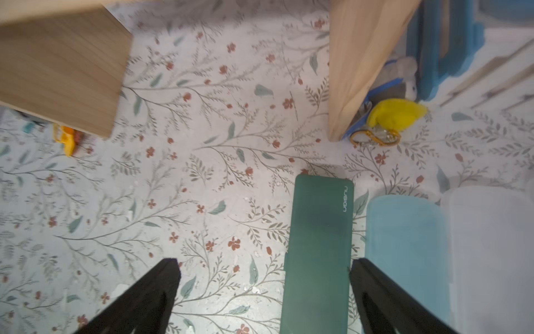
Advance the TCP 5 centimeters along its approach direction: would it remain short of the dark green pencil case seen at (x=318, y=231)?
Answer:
Yep.
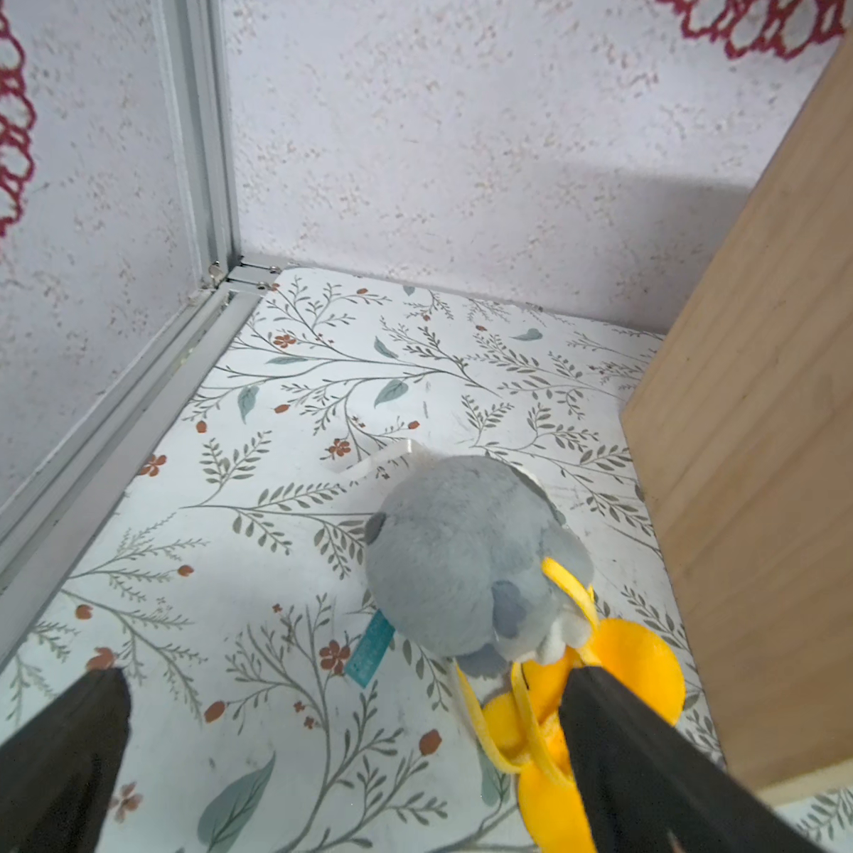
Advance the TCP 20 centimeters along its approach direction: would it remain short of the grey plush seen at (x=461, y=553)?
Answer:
Nope.
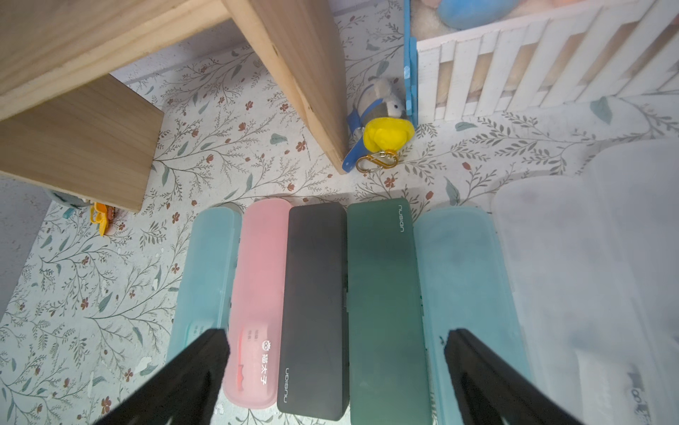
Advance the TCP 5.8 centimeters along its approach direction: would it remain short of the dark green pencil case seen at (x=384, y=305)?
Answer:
Yep.
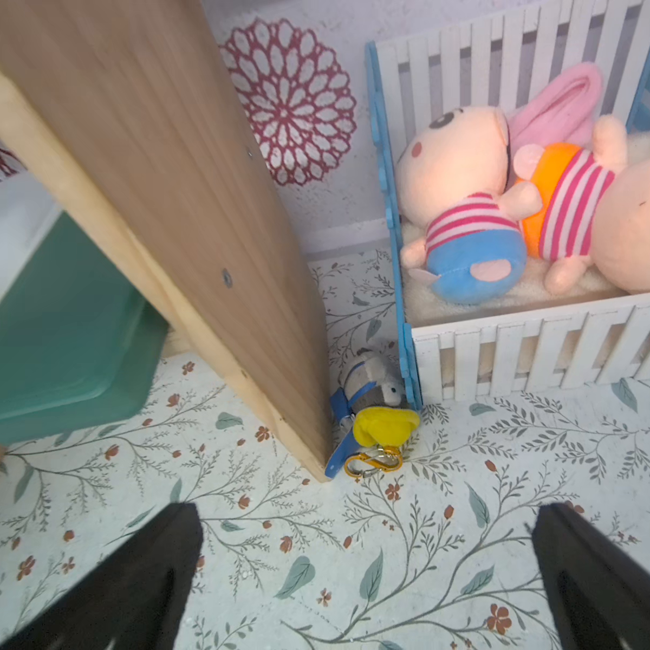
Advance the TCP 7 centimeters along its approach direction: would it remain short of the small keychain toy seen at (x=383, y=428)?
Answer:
Yep.
